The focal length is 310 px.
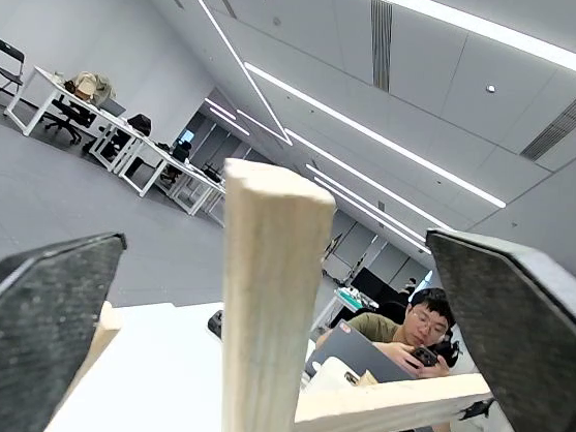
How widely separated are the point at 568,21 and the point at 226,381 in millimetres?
2373

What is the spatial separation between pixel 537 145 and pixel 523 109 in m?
0.383

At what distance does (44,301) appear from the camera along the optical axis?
6.9cm

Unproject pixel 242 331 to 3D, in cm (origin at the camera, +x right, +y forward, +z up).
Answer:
(-1.2, 7.9, -3.0)

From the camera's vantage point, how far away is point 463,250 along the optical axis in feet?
0.255

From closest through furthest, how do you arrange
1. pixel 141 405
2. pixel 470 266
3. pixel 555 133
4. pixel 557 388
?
pixel 557 388
pixel 470 266
pixel 141 405
pixel 555 133

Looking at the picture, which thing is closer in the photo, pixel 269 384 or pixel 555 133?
pixel 269 384

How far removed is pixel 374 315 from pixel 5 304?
140.0 cm

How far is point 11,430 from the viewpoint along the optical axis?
0.061m

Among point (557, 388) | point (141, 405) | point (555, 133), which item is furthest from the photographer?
point (555, 133)

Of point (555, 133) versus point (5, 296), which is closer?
point (5, 296)

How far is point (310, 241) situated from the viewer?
74 millimetres

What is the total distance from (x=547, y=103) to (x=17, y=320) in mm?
2794

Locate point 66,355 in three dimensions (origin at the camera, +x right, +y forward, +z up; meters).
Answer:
(-0.053, 0.076, -0.034)

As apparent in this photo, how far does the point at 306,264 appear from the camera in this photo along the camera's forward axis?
0.248 feet

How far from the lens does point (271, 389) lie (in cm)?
8.8

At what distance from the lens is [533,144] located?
2437mm

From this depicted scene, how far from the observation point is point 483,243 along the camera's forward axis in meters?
0.072

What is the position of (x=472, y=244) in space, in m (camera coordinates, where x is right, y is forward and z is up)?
(0.045, 0.075, -0.007)

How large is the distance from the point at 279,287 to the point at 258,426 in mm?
51

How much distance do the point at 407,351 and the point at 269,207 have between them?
3.406 ft

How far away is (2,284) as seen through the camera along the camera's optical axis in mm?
61

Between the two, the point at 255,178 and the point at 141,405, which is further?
the point at 141,405
